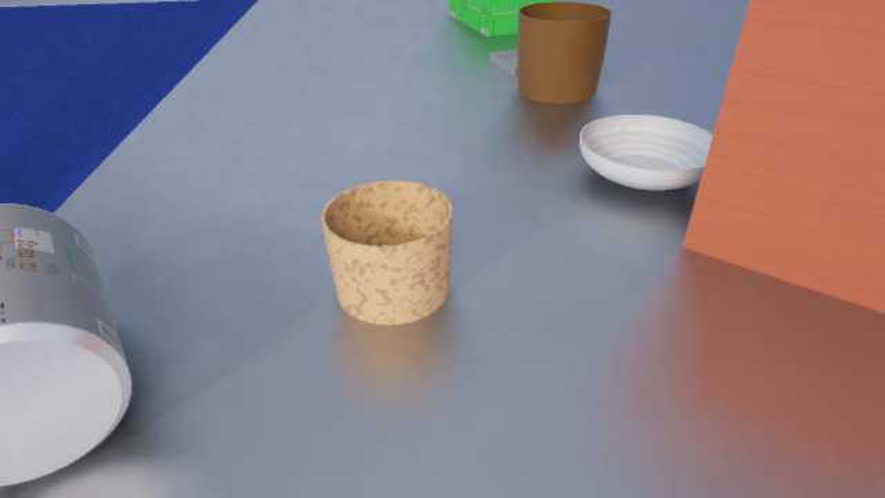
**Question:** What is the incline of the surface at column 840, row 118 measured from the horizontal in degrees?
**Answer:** 90

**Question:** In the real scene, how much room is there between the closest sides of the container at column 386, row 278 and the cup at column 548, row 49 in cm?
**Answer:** 28.3

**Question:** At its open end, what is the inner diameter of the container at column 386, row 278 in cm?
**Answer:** 6.4

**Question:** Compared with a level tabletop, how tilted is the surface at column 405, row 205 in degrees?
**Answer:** 88

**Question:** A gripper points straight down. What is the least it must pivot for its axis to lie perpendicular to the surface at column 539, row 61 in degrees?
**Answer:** 87

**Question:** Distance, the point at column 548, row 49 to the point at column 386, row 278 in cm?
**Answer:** 34.8

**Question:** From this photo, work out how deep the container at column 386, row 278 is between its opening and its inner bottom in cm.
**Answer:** 4.3

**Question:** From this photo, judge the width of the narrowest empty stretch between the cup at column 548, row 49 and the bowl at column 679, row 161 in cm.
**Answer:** 10.3

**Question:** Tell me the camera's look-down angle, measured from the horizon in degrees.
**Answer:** 35

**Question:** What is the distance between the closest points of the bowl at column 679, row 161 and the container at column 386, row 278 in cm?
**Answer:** 14.2

